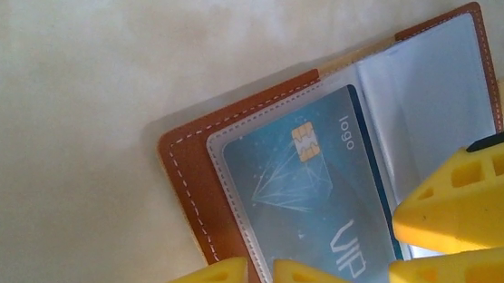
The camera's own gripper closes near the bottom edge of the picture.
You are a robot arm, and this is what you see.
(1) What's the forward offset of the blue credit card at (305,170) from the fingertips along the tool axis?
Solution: 2.9 centimetres or so.
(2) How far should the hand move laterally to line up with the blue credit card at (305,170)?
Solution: For the blue credit card at (305,170): 1.4 centimetres to the right.
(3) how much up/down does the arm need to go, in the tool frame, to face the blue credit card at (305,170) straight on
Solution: Estimate: 1.5 centimetres up.
